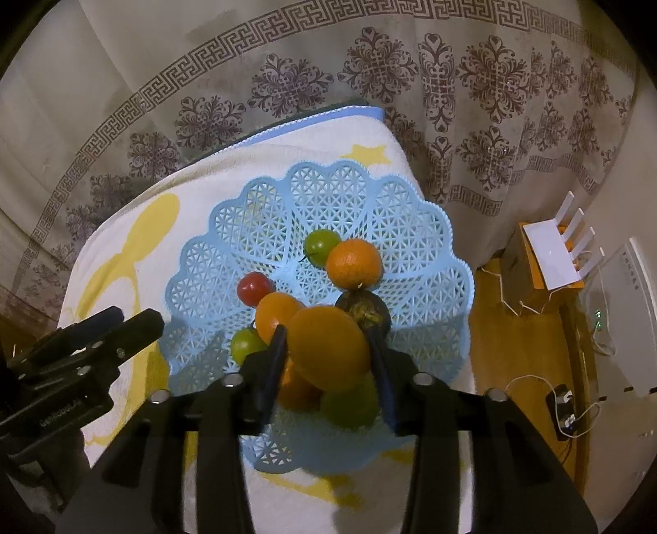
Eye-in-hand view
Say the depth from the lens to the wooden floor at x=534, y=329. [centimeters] 65.9
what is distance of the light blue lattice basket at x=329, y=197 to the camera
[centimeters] 20.1
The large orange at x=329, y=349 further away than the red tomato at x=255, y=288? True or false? false
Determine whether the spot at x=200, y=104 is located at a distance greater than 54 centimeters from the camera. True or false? false
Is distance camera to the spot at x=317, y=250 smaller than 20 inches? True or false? true
